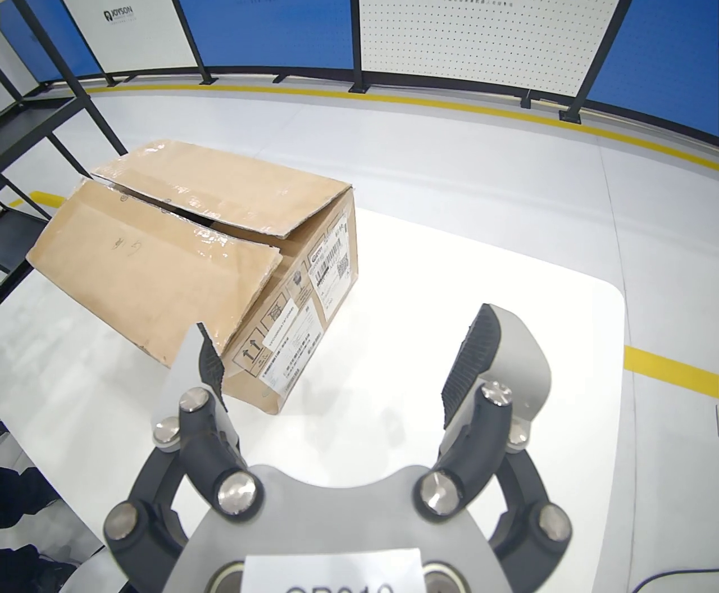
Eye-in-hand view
closest to lens, the spot at (444, 462) or the spot at (611, 411) = the spot at (444, 462)
measured depth of the spot at (287, 104) = 200 cm
camera-to-spot at (496, 61) distance = 160 cm
front-most of the spot at (581, 452), the spot at (265, 24) = the spot at (581, 452)
the spot at (335, 201) range from camera = 27 cm
